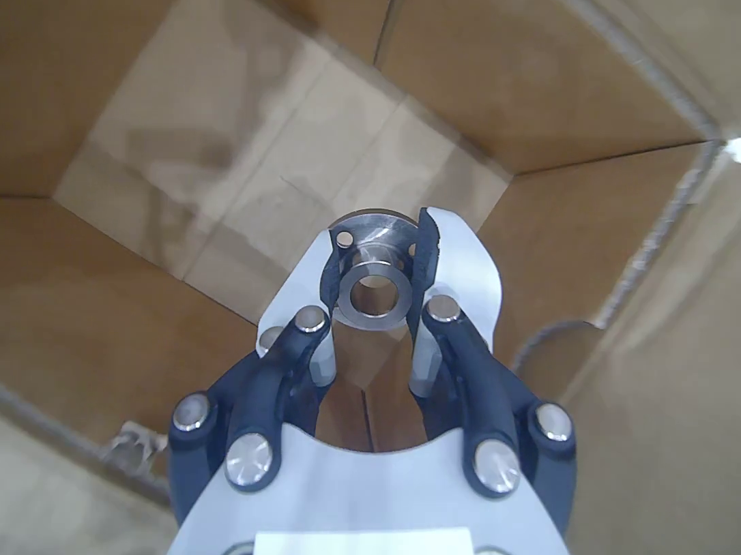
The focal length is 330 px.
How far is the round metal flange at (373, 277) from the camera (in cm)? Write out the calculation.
Real span ≈ 4.6 cm
Edge pixels: (373, 210), (373, 330)
Apparent span = 330 - 210 = 120 px
Distance from the camera = focal length × real span / apparent span = 330 × 4.6 / 120 = 12.6 cm
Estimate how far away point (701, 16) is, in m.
0.092
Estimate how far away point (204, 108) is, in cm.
23.9
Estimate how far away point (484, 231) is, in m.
0.263
